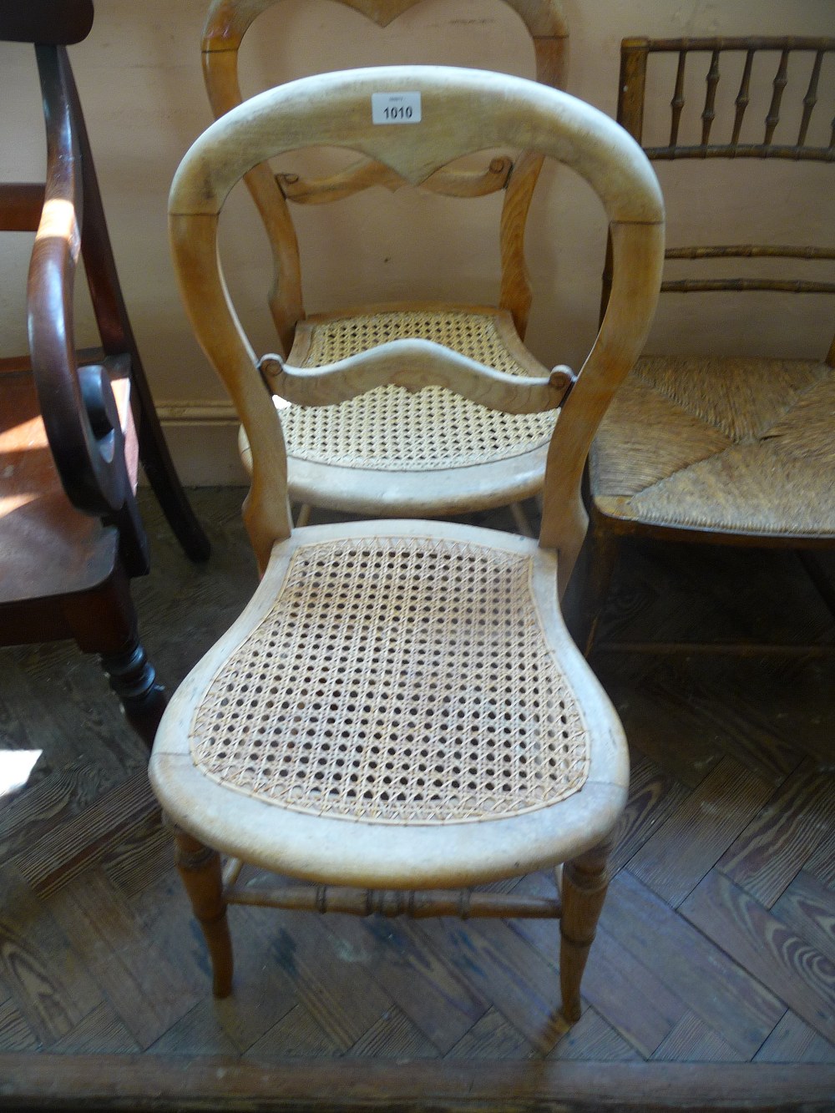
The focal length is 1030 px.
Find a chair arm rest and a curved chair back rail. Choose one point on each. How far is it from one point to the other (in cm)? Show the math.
Chair arm rest: pixel (53, 323), depth ≈ 84.4 cm
Curved chair back rail: pixel (419, 156), depth ≈ 76.8 cm
Offset in the image plane ≈ 31.7 cm
Depth offset = 84.4 - 76.8 = 7.6 cm
Straight-line distance = √(offset in the image plane² + depth offset²) = √(31.7² + 7.6²) = 32.6 cm
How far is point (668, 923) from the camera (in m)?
1.130
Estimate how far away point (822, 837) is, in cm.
119.8
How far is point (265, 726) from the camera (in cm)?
85.6
